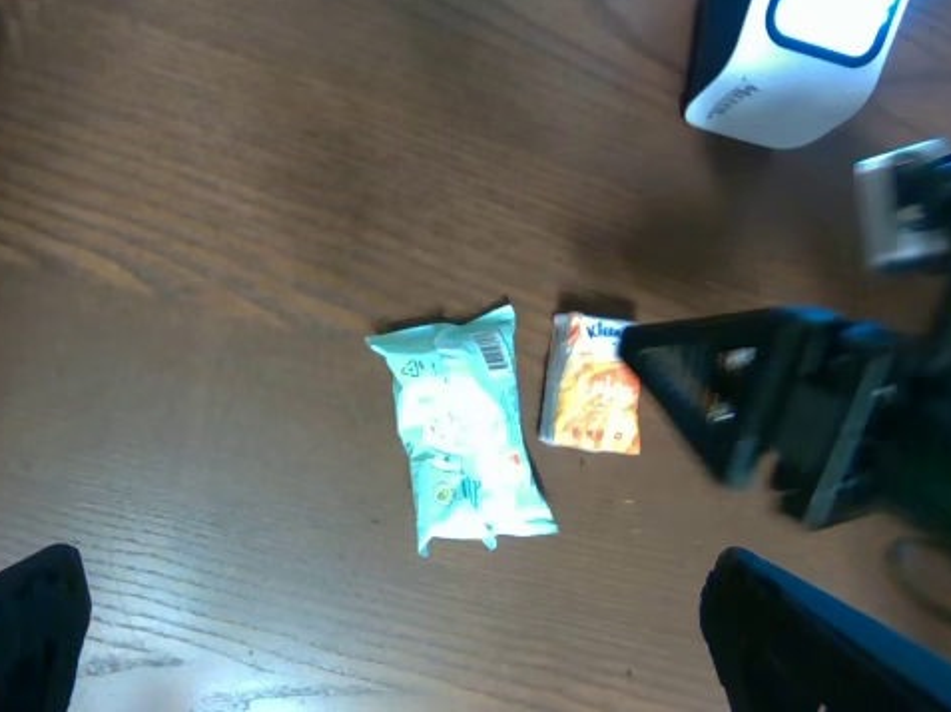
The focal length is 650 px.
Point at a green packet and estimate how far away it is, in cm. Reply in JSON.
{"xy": [451, 361], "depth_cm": 33.4}
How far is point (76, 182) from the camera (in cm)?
33.9
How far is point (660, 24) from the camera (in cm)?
40.3
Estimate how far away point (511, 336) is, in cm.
35.9
